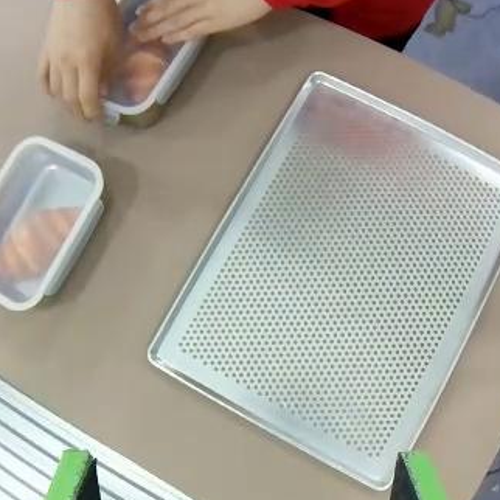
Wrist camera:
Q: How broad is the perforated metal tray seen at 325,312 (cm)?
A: 30.9 centimeters.
